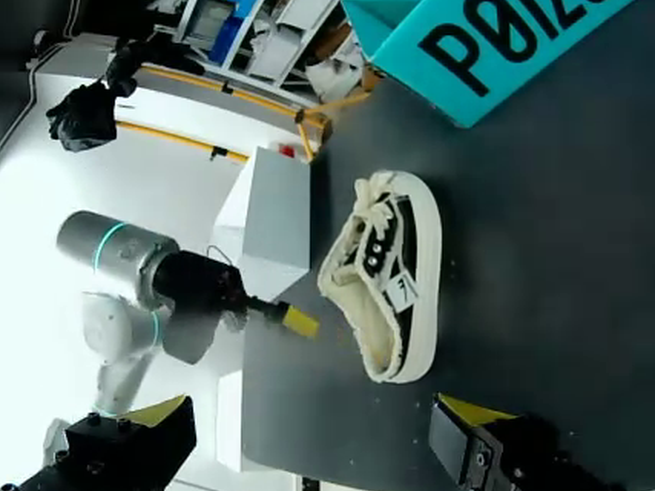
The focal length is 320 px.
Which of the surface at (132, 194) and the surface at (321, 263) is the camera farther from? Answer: The surface at (132, 194)
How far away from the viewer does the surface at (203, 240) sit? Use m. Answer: Approx. 1.87 metres
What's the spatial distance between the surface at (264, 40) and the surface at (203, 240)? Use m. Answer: Approx. 1.44 metres
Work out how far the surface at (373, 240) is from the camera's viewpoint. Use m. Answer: Approx. 0.34 metres
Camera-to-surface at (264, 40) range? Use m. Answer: Approx. 1.91 metres
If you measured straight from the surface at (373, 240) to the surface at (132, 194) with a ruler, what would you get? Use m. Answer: Approx. 1.91 metres
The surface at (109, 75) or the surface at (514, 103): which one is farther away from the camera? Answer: The surface at (109, 75)
